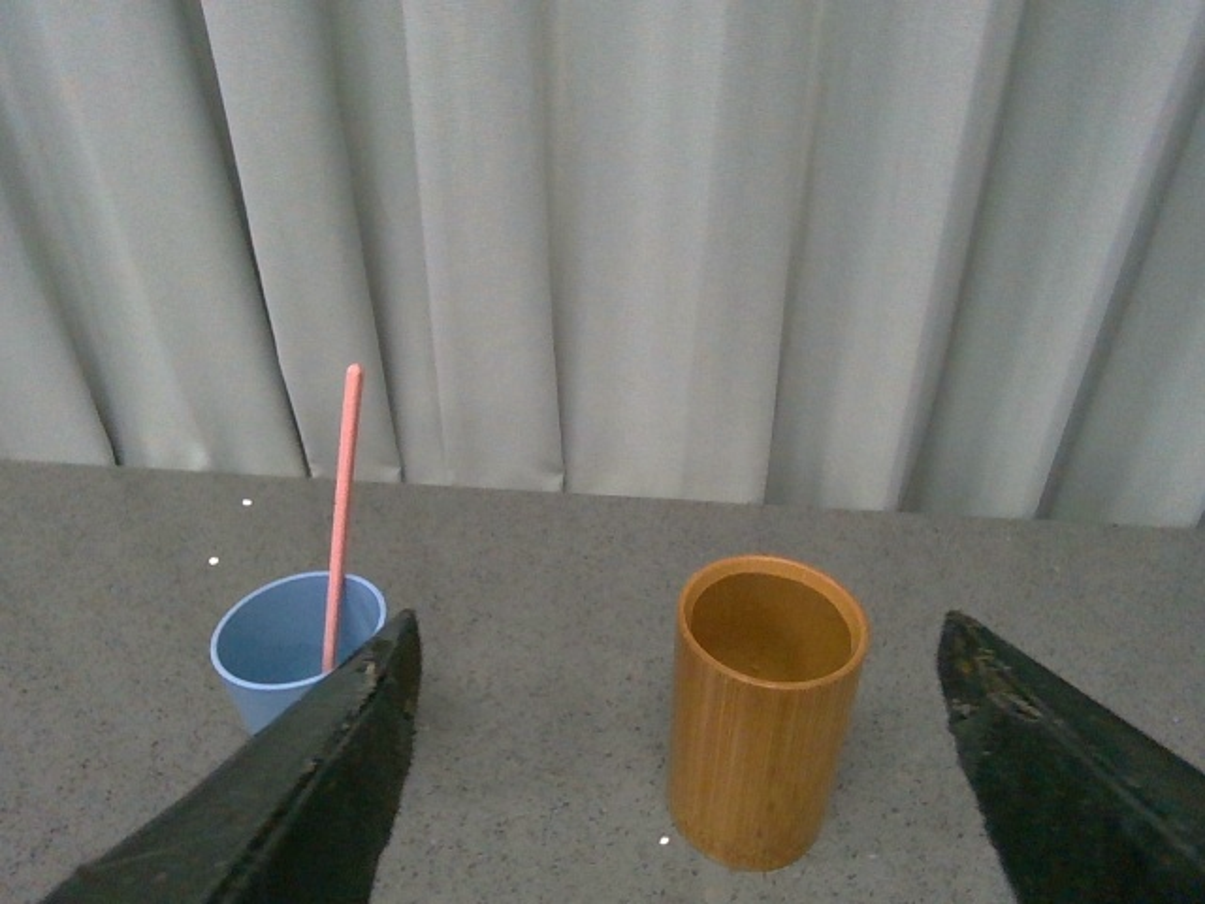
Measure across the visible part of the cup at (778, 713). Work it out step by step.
Actual size ≈ 7.5 cm
Endpoints: (675, 708), (848, 717)
Size in the image = √((848 − 675)² + (717 − 708)²) = 173 px
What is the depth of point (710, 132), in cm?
47.9
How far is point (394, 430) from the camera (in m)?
0.644
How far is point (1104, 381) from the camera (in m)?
0.615
